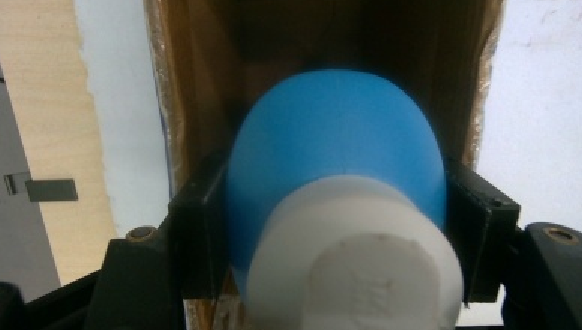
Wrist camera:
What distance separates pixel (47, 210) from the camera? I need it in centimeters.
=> 31.0 cm
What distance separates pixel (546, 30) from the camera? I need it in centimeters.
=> 24.3 cm
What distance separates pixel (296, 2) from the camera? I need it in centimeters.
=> 24.2 cm
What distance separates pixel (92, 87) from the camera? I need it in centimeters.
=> 26.1 cm
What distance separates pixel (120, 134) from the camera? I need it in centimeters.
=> 27.3 cm
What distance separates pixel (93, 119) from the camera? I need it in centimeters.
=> 28.2 cm
